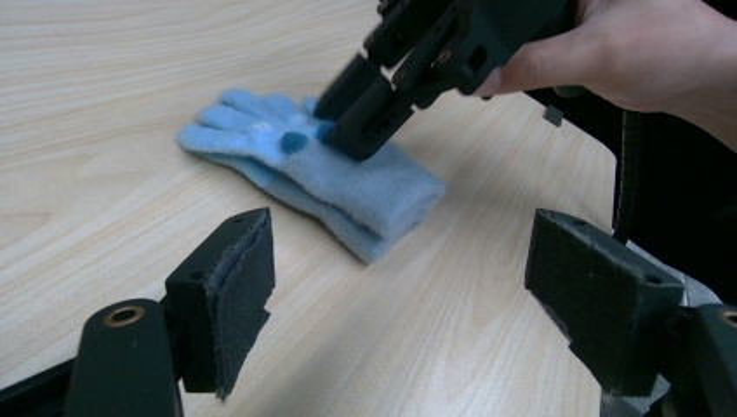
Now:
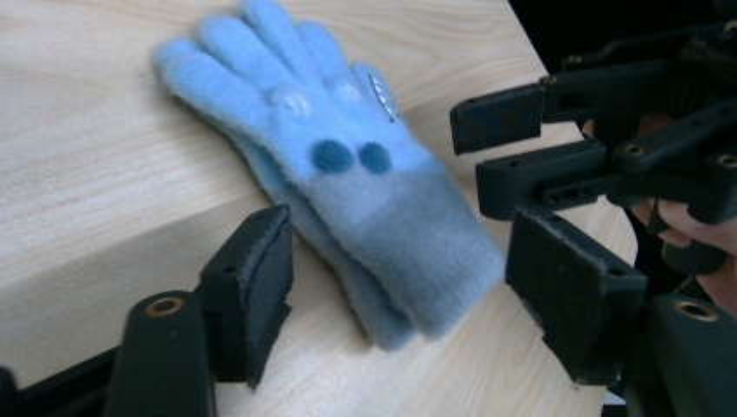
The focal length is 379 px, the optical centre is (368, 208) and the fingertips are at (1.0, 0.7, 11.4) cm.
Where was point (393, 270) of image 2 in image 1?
[349, 198]
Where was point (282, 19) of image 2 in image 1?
[249, 97]
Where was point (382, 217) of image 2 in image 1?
[339, 171]
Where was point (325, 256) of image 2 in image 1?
[310, 215]
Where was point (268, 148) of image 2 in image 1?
[252, 154]
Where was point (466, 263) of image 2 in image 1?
[403, 185]
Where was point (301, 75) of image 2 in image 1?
[266, 118]
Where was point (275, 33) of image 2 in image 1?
[244, 103]
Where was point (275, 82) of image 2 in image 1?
[247, 124]
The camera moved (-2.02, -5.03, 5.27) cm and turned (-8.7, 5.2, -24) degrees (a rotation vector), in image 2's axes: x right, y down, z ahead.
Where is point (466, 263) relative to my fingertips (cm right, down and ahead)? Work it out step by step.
Match in image 1: (403, 185)
Lens distortion: small
Corrected for the turn = (403, 185) rotated by (8.7, -5.2, 24) degrees = (388, 138)
Disparity in y = 138 - 263 = -125 px
Pixels from centre = 138 - 208 = -70 px
Depth = (focal length * move down - pixels from centre * move ahead) / disparity = (379 * (-5.03) - (-70) * 5.27) / (-125) = (-1906.37 - (-368.9)) / (-125) = -1537.47 / (-125) = 12.3 cm
Right of the camera = (x - centre x) * depth / focal length = (466 - 368) * 12.3 / 379 = 3.2 cm
Down from the camera = (y - centre y) * depth / focal length = (263 - 208) * 12.3 / 379 = 1.8 cm
From the fingertips = (right, down, depth) - fingertips = (3.2, 1.8, 12.3) - (1.0, 0.7, 11.4) = (2.2, 1.1, 0.9) cm
If I closed now, would that point be between the fingertips? maybe
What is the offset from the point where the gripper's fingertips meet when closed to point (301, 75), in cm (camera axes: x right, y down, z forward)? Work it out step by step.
Match in image 1: (266, 118)
Lens distortion: small
Corrected for the turn = (266, 118) rotated by (8.7, -5.2, 24) degrees = (284, 8)
Disparity in y = 8 - 75 = -67 px
Pixels from centre = 8 - 208 = -200 px
Depth = (focal length * move down - pixels from centre * move ahead) / disparity = (379 * (-5.03) - (-200) * 5.27) / (-67) = (-1906.37 - (-1054)) / (-67) = -852.37 / (-67) = 12.7 cm
Right of the camera = (x - centre x) * depth / focal length = (301 - 368) * 12.7 / 379 = -2.2 cm
Down from the camera = (y - centre y) * depth / focal length = (75 - 208) * 12.7 / 379 = -4.5 cm
From the fingertips = (right, down, depth) - fingertips = (-2.2, -4.5, 12.7) - (1.0, 0.7, 11.4) = (-3.2, -5.2, 1.3) cm
If I closed now, would that point be between the fingertips? no
